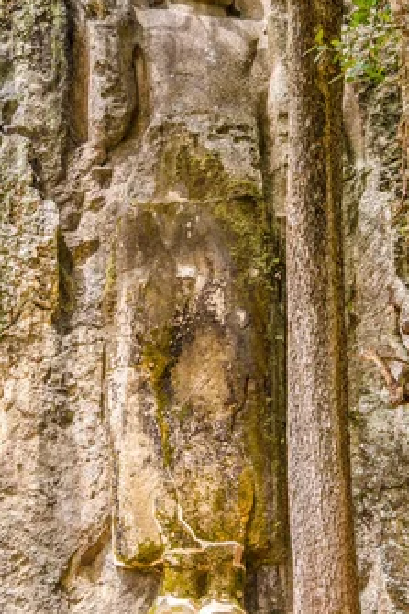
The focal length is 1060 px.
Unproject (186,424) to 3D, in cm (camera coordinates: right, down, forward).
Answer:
(-13, 82, 747)

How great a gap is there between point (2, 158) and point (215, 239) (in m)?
1.97

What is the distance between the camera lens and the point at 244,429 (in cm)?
754

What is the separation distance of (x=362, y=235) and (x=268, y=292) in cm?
110

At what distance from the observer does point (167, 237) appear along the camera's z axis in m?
7.93

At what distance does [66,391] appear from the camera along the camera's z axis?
8206 millimetres

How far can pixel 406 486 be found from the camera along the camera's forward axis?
795cm

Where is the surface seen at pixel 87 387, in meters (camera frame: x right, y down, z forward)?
(-0.91, 0.63, 8.23)

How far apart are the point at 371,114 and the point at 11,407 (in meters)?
3.81

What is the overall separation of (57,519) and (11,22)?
4.20m

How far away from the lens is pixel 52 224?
335 inches

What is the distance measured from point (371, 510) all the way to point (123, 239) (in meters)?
2.76

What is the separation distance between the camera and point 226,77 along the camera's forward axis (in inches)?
348

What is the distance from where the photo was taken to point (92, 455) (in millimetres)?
8067

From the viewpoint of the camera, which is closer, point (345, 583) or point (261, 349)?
point (345, 583)

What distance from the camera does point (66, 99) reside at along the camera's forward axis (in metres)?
8.99

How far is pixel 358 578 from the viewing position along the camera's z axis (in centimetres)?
717

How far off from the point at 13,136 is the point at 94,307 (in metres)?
1.59

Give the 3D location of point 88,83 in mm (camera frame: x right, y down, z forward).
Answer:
(-991, -1920, 9017)

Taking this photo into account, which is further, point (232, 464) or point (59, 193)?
point (59, 193)

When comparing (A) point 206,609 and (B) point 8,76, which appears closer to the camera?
(A) point 206,609
